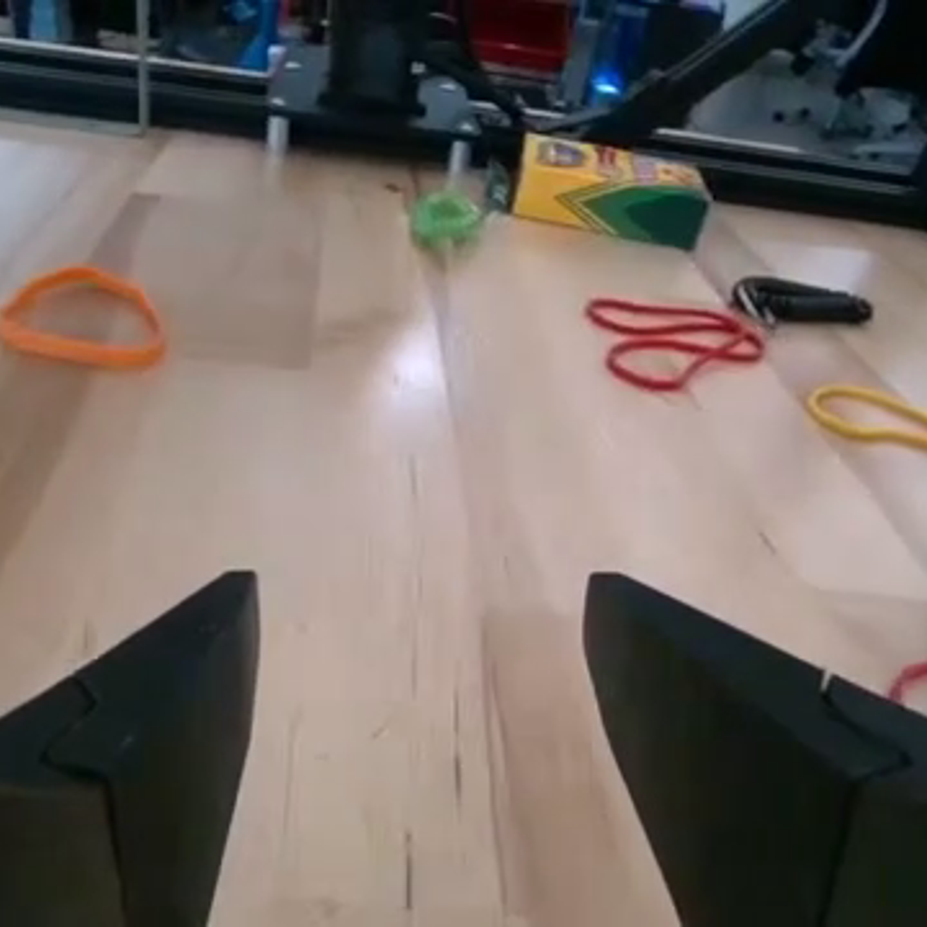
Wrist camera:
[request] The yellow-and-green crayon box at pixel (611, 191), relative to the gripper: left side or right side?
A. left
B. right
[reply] B
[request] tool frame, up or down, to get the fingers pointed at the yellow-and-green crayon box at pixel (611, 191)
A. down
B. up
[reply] B
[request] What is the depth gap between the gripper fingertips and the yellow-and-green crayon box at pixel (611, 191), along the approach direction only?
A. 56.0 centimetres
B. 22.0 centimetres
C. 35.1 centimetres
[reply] C
